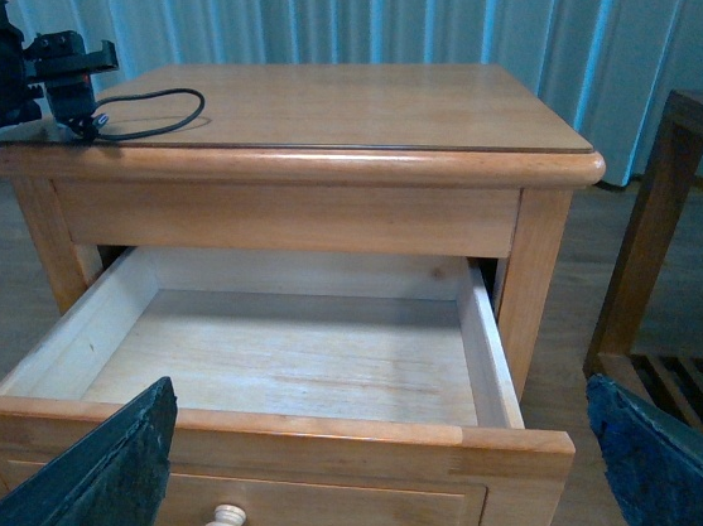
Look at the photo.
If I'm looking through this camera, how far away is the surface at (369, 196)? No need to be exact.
Around 39 centimetres.
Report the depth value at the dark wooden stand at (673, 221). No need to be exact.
Around 74 centimetres.
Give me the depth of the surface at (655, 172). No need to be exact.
Around 71 centimetres.
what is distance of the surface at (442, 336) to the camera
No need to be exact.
Around 48 centimetres.
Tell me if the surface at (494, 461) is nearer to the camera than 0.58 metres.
Yes.
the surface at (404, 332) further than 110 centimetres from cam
No.
